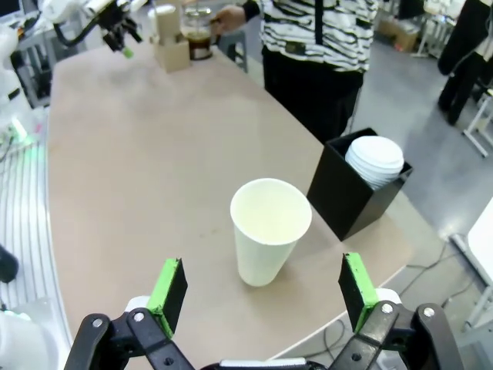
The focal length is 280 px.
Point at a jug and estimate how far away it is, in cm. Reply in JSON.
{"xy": [199, 38], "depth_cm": 80.5}
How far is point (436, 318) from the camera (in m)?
0.075
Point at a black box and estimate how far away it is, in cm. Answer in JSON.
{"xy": [340, 192], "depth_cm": 42.7}
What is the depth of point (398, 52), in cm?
366.1
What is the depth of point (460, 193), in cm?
178.1
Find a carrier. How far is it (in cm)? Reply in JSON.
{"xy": [174, 49], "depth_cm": 74.6}
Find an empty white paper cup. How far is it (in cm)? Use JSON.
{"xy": [269, 231], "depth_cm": 37.8}
